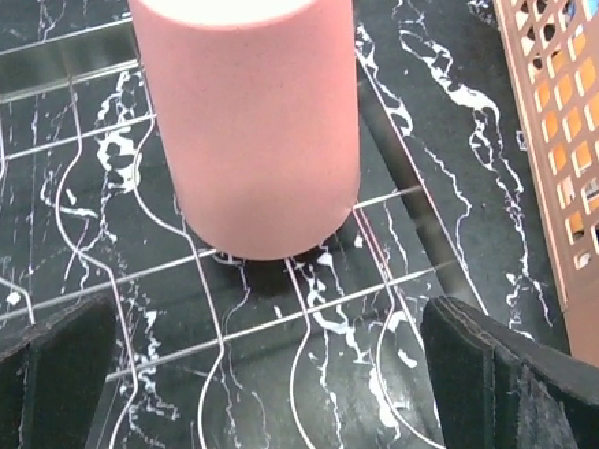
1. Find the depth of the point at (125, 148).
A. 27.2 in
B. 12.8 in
B.
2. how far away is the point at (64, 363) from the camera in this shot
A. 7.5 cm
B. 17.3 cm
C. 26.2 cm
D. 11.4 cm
D.
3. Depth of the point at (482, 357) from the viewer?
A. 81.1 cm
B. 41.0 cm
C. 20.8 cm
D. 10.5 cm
D.
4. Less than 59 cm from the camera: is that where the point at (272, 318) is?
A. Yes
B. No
A.
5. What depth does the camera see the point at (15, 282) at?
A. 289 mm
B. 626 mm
A.
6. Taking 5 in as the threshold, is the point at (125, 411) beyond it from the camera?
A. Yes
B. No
A.
